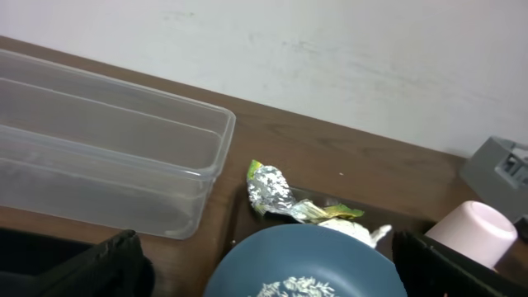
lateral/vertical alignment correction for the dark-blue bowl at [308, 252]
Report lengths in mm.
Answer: Right 43 mm, down 135 mm
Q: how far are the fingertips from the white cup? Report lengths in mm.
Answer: 310 mm
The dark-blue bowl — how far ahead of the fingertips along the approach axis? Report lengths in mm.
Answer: 122 mm
